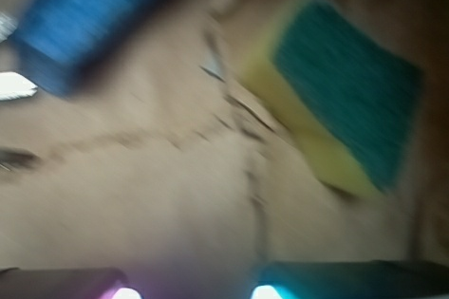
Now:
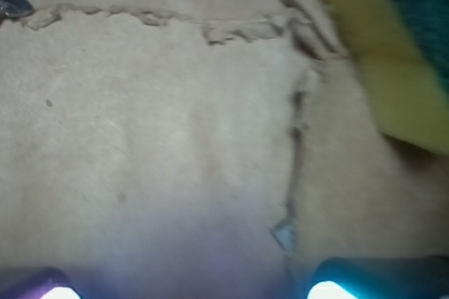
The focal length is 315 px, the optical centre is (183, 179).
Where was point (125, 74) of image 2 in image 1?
[121, 189]
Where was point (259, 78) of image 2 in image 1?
[221, 165]
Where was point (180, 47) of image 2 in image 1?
[157, 158]
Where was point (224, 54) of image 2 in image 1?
[190, 154]
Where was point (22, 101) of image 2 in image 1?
[48, 230]
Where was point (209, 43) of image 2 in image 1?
[177, 148]
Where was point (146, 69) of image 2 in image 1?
[135, 182]
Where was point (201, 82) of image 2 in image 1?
[178, 180]
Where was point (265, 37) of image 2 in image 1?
[218, 132]
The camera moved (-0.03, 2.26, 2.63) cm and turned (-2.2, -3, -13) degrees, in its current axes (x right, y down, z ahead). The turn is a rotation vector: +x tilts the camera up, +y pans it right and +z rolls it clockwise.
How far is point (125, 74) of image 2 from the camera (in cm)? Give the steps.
In image 1: (121, 189)
Lens distortion: small
Corrected for the turn = (121, 189) rotated by (2.2, 3, 13) degrees = (139, 165)
Shift in y = 165 - 74 = 91 px
Pixels from centre = 165 - 179 = -14 px
Depth = (focal length × move down - pixels from centre × move ahead) / shift = (315 × 2.26 - (-14) × 2.63) / 91 = (711.9 - (-36.82)) / 91 = 748.72 / 91 = 8.2 cm
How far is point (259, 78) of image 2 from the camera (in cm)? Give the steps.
In image 1: (221, 165)
Lens distortion: small
Corrected for the turn = (221, 165) rotated by (2.2, 3, 13) degrees = (241, 164)
Shift in y = 164 - 78 = 86 px
Pixels from centre = 164 - 179 = -15 px
Depth = (focal length × move down - pixels from centre × move ahead) / shift = (315 × 2.26 - (-15) × 2.63) / 86 = (711.9 - (-39.45)) / 86 = 751.35 / 86 = 8.7 cm
